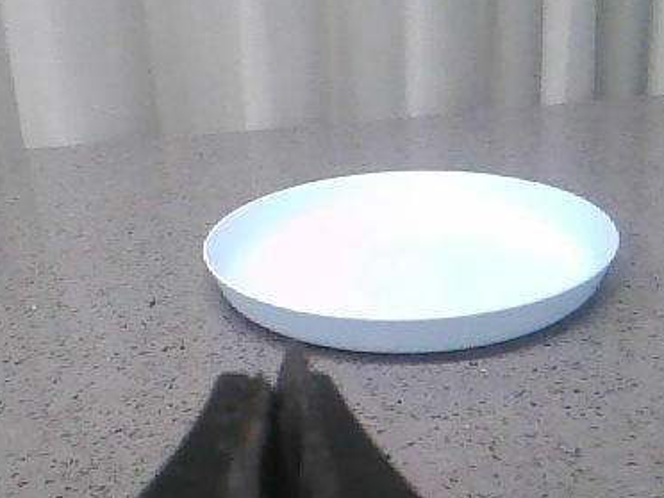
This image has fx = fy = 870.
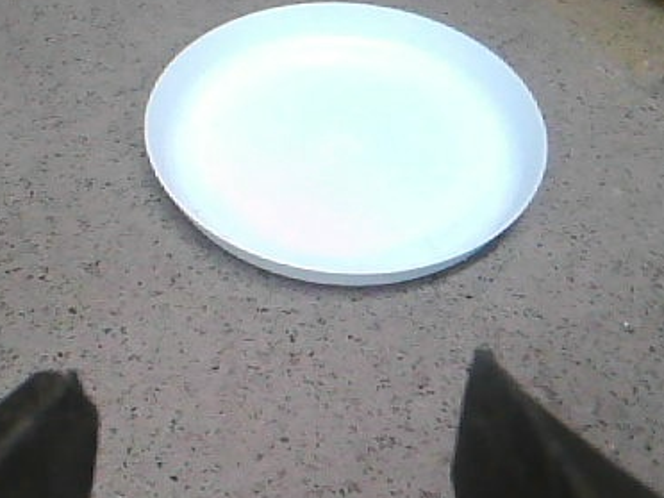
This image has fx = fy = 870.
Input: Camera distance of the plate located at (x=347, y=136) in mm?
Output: 416
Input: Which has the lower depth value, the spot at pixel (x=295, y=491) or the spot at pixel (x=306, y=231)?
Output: spot at pixel (x=295, y=491)
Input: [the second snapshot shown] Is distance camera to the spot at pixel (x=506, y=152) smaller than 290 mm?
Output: No.
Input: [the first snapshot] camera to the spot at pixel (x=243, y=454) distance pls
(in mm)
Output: 95
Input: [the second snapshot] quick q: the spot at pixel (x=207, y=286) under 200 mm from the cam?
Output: No.
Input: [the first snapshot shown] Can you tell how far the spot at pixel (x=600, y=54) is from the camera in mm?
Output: 728
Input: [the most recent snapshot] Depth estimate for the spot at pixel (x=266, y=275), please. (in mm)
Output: 361
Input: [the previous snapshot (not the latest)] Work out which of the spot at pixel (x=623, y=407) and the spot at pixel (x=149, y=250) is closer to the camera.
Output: spot at pixel (x=623, y=407)
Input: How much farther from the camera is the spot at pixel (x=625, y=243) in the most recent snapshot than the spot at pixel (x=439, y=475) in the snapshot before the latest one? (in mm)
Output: 118
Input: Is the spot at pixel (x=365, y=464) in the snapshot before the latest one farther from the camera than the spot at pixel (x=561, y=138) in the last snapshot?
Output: No.
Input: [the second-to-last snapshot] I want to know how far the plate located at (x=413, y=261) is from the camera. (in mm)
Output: 424
